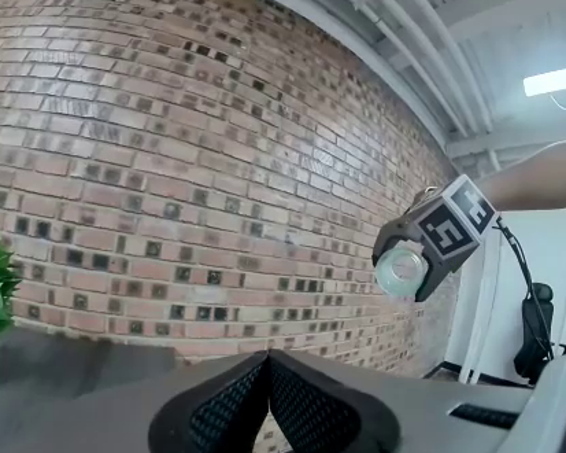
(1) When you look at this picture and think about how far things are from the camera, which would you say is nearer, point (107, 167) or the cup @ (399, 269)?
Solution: The cup @ (399, 269).
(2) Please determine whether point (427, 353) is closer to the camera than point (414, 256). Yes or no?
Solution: No.
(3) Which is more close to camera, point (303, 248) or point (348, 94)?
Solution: Point (303, 248).
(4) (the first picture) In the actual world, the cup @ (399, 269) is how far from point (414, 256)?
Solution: Roughly 0.036 metres.
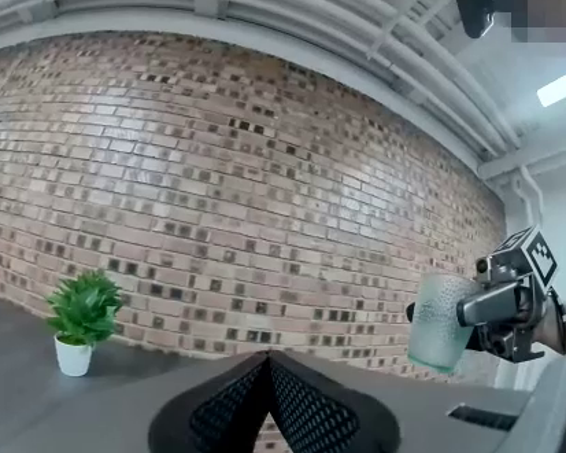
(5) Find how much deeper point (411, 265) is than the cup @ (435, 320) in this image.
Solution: Roughly 0.920 metres.
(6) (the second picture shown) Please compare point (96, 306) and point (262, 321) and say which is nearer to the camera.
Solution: Point (96, 306).
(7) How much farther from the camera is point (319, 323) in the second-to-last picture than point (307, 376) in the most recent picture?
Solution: 0.752 metres.
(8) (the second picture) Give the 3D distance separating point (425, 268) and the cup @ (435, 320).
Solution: Roughly 1.213 metres.
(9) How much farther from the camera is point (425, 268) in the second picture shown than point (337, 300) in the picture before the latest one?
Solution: 0.237 metres.
